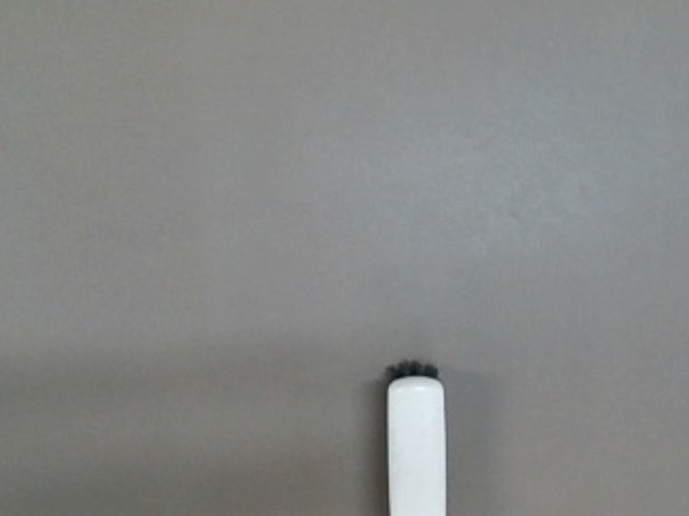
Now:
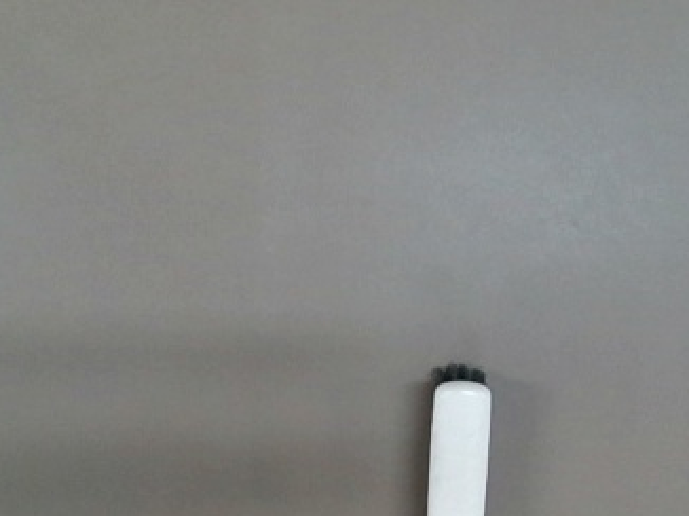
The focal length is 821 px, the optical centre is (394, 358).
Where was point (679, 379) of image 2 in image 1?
[627, 360]
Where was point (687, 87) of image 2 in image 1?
[614, 75]
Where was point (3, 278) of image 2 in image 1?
out of view
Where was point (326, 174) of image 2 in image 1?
[267, 182]
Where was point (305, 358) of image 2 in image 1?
[259, 365]
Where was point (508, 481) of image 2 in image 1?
[468, 472]
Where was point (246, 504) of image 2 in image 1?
[211, 514]
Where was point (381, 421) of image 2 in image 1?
[339, 423]
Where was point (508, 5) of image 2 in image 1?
[433, 5]
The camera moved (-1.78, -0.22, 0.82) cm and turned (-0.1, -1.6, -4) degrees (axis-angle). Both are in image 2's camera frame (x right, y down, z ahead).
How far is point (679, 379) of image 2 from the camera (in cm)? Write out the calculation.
Match in image 1: (627, 360)
Lens distortion: small
With the camera's turn undone = (627, 360) rotated by (0.1, 1.6, 4) degrees = (651, 376)
Disparity in x = 651 - 679 = -28 px
Pixels from centre = 651 - 394 = 257 px
Depth = (focal length * move right - pixels from centre * move ahead) / disparity = (821 * (-1.78) - 257 * 0.82) / (-28) = (-1461.38 - 210.74) / (-28) = -1672.12 / (-28) = 59.7 cm
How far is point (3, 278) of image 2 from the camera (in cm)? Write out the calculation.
Match in image 1: out of view, so can't triangulate
Depth ≈ 58.2 cm
